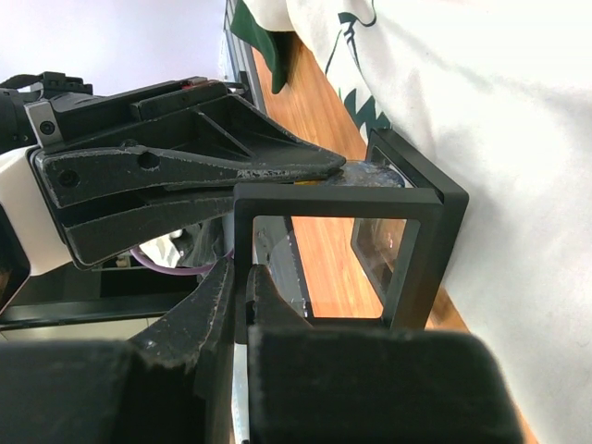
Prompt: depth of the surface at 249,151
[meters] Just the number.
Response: 0.178

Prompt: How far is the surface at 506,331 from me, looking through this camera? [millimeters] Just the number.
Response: 129

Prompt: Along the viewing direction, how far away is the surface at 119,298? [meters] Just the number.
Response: 4.183

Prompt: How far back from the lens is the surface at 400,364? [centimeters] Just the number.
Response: 3.4

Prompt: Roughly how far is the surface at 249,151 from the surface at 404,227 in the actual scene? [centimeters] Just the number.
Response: 7.6

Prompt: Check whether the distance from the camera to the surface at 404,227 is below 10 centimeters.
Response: nope

